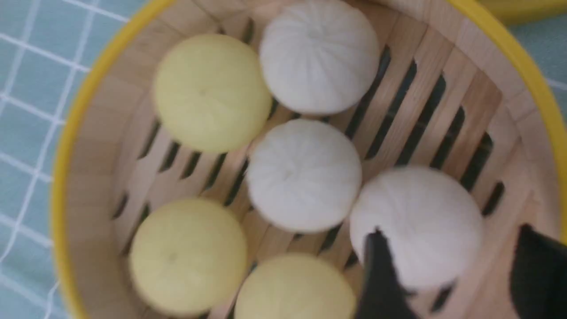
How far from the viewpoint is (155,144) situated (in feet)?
0.759

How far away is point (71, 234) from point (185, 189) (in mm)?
61

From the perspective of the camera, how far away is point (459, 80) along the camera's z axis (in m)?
0.195

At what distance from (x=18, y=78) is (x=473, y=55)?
336 millimetres

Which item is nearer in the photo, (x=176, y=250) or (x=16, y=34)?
(x=176, y=250)

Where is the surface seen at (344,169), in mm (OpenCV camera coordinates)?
(24, 1, 185)

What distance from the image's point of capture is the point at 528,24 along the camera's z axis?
0.703ft

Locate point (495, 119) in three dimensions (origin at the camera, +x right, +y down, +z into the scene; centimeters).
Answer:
(9.7, -2.2, 19.2)

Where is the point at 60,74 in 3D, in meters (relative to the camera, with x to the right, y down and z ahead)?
(-0.179, -0.071, 0.312)

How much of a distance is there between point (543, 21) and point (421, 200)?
0.415 ft

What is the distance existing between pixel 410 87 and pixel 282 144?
7.2 cm

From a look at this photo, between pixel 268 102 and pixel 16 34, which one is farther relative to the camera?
pixel 16 34

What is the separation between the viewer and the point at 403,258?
16.8 cm

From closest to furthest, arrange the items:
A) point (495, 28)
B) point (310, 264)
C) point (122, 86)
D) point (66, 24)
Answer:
1. point (495, 28)
2. point (310, 264)
3. point (122, 86)
4. point (66, 24)

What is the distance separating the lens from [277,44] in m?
0.185

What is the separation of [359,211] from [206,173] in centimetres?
9.4

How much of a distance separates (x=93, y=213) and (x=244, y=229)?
3.30 inches

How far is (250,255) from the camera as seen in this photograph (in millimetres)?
220

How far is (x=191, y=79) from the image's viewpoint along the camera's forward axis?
0.196m

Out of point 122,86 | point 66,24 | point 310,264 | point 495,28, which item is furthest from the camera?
point 66,24

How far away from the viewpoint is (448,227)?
0.166 metres

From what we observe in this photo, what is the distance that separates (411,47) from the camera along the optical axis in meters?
0.201

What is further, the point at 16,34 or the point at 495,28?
the point at 16,34
